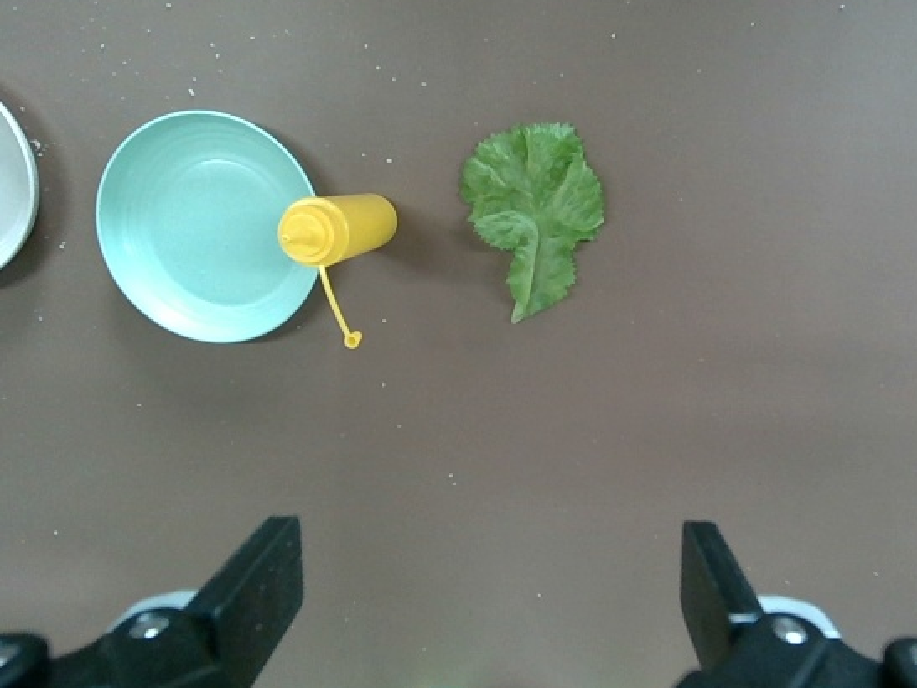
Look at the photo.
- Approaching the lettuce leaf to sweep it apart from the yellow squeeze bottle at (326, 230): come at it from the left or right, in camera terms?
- Left.
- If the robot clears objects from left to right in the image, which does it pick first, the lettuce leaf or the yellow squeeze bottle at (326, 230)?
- The yellow squeeze bottle.
